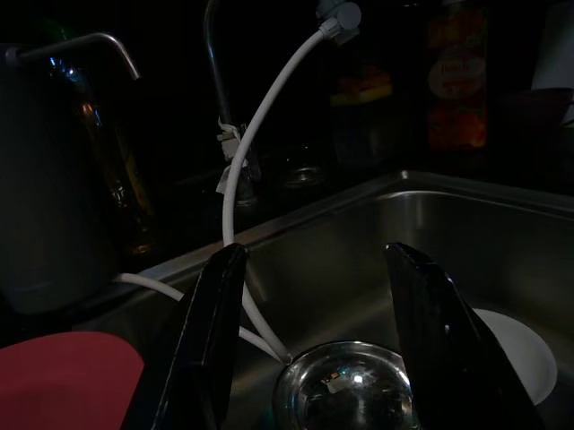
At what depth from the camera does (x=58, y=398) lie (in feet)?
0.78

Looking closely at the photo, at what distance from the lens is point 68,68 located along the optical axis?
1.200ft

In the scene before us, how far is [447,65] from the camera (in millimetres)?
515

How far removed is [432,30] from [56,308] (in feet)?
1.87

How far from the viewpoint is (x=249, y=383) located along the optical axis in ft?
1.42

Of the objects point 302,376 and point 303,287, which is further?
point 303,287

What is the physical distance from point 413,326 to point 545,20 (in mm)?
703

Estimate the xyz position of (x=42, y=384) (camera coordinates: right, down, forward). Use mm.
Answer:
(-171, 119, 247)

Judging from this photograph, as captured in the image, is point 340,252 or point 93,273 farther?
point 340,252

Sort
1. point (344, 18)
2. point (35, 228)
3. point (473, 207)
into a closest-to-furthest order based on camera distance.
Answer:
point (35, 228)
point (344, 18)
point (473, 207)

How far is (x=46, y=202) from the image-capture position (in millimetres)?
318

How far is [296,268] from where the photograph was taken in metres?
0.47

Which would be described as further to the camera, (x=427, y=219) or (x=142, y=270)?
(x=427, y=219)

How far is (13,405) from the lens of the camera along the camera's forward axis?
23.8 cm

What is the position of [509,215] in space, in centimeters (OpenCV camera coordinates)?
(26.0, 0.4, 43.2)

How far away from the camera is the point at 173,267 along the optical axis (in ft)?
1.38

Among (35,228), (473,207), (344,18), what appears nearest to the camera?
(35,228)

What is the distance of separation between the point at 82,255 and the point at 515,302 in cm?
49.4

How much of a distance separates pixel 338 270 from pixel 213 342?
17.46 inches

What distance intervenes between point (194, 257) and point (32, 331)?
168mm

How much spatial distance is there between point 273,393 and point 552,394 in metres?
0.28

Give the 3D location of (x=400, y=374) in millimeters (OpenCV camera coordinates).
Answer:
(118, 176, 392)

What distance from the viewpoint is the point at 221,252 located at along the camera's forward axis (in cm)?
9.7
